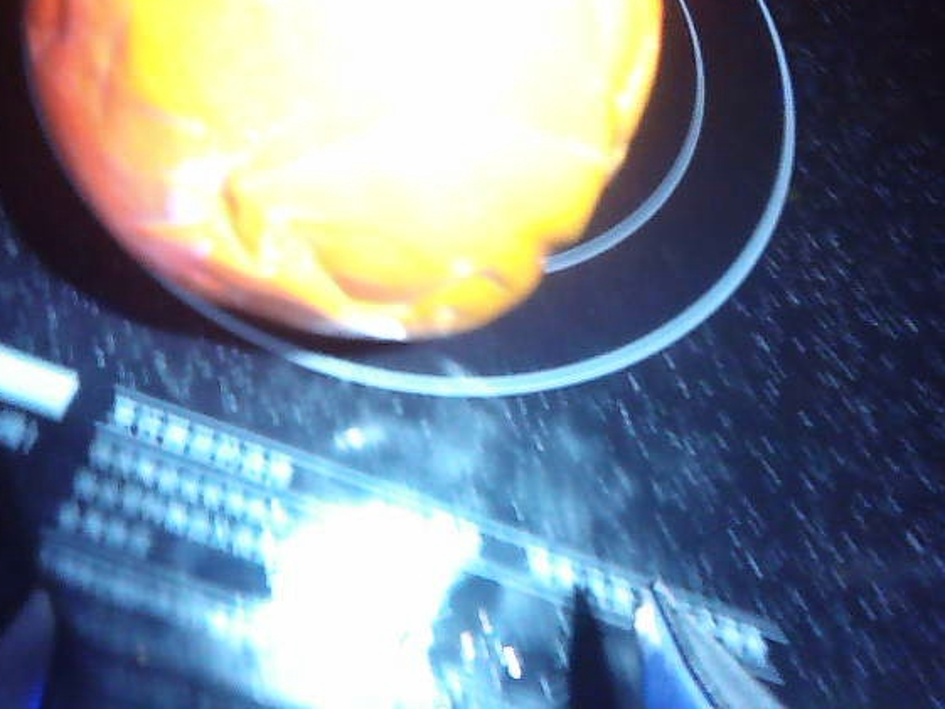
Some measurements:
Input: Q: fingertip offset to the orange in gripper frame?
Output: Right: 0.2 centimeters, up: 6.0 centimeters and forward: 1.4 centimeters.
